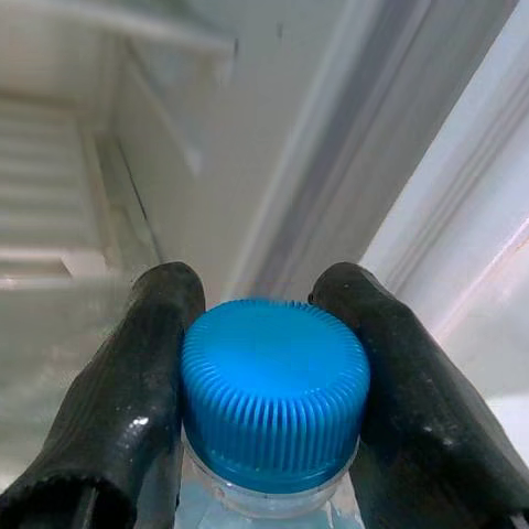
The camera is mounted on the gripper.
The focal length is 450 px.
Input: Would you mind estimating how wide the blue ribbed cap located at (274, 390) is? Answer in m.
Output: 0.027 m
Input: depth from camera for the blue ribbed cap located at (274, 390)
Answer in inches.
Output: 2.5 in
